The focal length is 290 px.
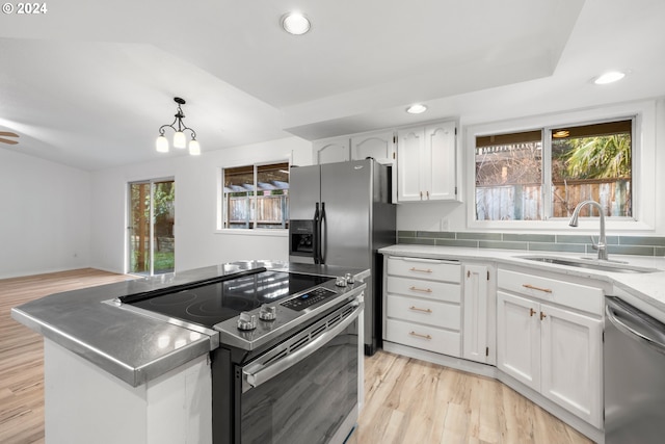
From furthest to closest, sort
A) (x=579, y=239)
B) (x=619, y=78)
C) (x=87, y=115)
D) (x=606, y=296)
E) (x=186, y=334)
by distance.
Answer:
(x=87, y=115) > (x=579, y=239) > (x=619, y=78) > (x=606, y=296) > (x=186, y=334)

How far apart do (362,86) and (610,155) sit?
2.15 meters

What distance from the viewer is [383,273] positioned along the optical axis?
8.47 feet

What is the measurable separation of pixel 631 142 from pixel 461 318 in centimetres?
196

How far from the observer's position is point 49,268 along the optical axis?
6340mm

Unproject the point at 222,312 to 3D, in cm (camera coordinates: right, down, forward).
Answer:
(-37, 30, 96)

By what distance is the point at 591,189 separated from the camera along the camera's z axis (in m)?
2.45

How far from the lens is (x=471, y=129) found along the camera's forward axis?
112 inches

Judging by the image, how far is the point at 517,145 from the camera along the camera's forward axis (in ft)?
8.97

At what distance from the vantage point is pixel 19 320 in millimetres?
903

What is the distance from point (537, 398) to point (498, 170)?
193 centimetres

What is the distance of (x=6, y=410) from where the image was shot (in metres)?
1.81

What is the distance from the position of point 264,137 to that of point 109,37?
7.27 ft

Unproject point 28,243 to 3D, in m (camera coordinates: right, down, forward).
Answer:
(-6.38, 0.46, 6.02)

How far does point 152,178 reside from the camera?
18.7ft

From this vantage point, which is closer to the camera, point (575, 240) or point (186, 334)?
point (186, 334)

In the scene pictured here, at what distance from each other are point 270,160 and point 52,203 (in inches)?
226

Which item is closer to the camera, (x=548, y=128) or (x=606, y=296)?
(x=606, y=296)

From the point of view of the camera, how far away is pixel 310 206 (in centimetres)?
281

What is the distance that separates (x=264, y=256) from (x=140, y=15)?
3053 millimetres

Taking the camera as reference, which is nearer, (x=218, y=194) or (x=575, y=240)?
(x=575, y=240)

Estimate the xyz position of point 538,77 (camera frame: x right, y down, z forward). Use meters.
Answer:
(1.34, -0.94, 1.87)

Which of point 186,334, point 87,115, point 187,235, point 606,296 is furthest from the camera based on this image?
point 187,235
